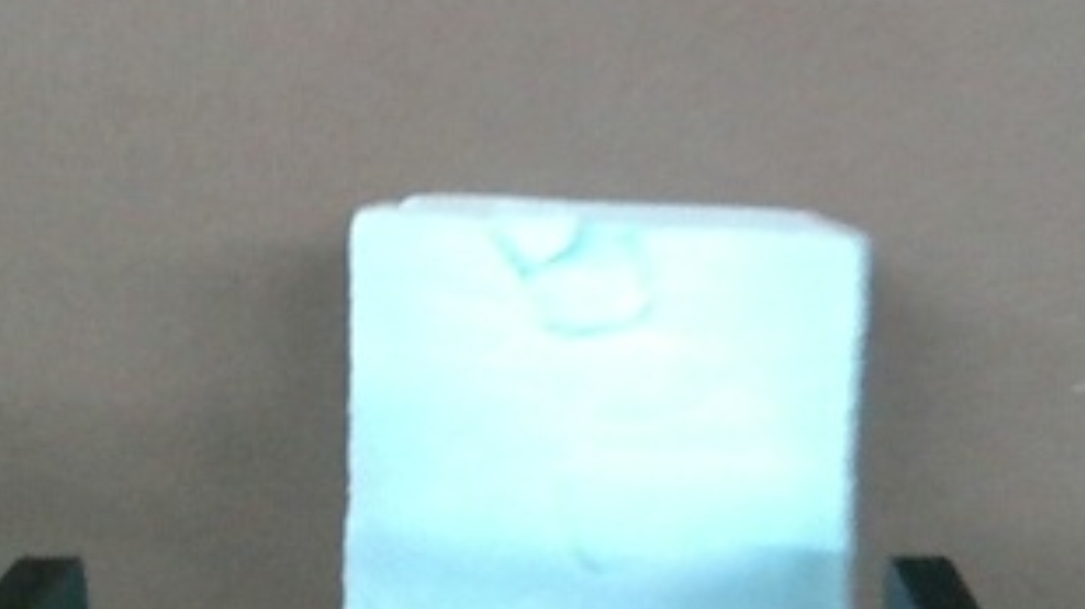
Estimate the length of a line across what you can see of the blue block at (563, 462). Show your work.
Real span ~ 5.8 cm
Endpoints: (351, 455), (851, 473)
Span in pixels = sqrt((851 - 351)**2 + (473 - 455)**2) = 500 px
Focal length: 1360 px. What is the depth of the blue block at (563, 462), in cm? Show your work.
Depth = focal length * real span / span in pixels = 1360 * 5.8 / 500 = 15.8 cm
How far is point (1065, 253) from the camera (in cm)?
21.3
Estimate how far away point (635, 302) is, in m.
0.155
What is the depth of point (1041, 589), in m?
0.212
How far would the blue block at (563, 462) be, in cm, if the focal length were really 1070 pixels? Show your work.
Depth = focal length * real span / span in pixels = 1070 * 5.8 / 500 = 12.4 cm
